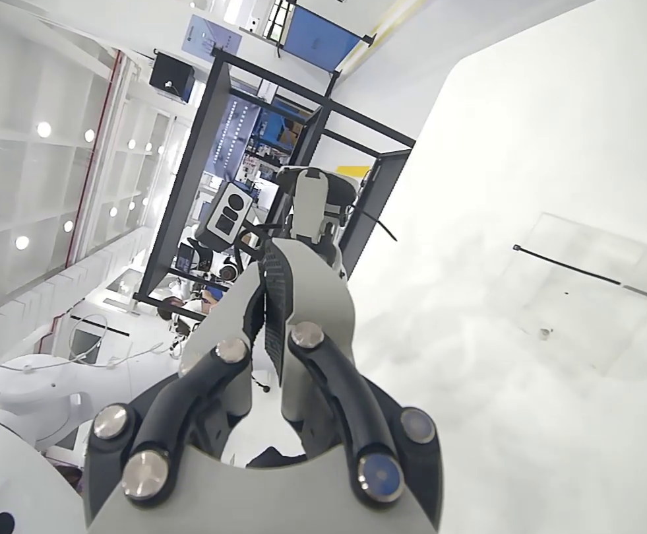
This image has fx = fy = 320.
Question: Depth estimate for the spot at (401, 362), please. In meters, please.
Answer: 0.471 m

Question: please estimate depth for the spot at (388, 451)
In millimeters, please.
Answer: 69 mm

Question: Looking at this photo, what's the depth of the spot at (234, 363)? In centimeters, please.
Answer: 8.0 cm

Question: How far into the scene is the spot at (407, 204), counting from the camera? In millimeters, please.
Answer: 591 mm

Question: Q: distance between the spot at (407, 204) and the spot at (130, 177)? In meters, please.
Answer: 5.644 m

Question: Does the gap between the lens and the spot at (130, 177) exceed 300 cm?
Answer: yes

